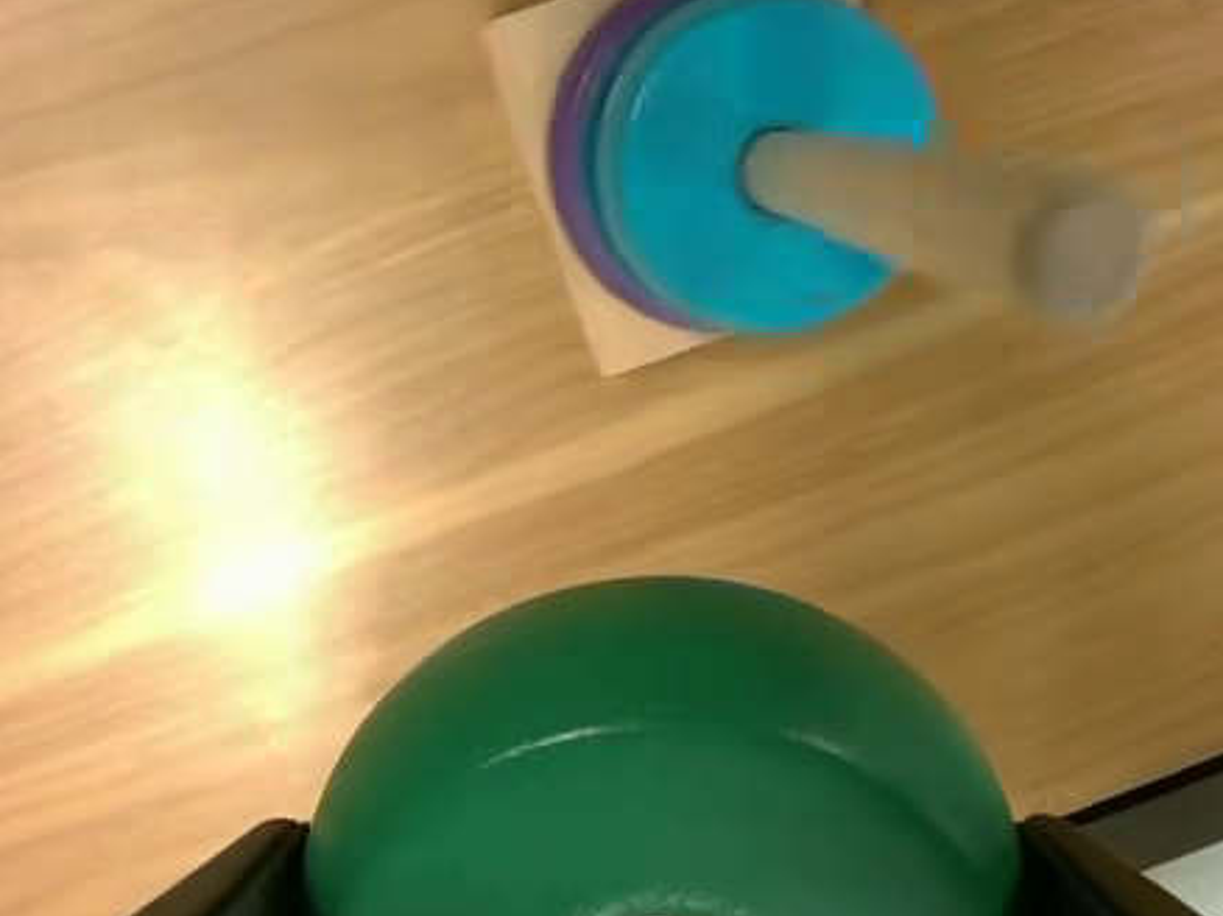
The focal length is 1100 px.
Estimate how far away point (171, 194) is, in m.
0.255
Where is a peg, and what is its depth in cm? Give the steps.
Pixel: (911, 210)
Edge pixels: (924, 277), (963, 149)
Size in the image = √((963 - 924)² + (277 - 149)²) = 134 px
Actual size ≈ 1.5 cm
Depth = focal length · actual size / size in the image = 1100 · 1.5 / 134 = 12.3 cm
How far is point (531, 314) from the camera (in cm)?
27.9
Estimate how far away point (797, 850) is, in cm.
7.6
